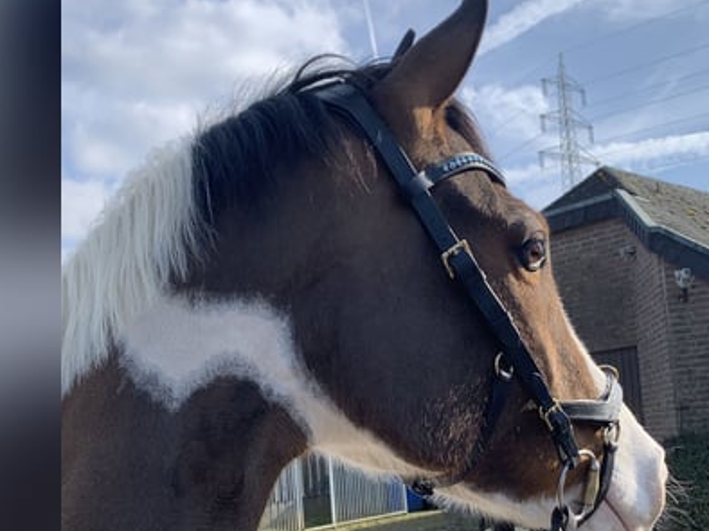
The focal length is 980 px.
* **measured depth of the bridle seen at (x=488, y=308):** 1171 mm
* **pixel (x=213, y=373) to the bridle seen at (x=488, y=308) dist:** 332 mm
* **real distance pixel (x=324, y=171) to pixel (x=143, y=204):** 209 mm
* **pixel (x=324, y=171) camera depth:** 1142 mm
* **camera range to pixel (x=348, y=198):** 1139 mm
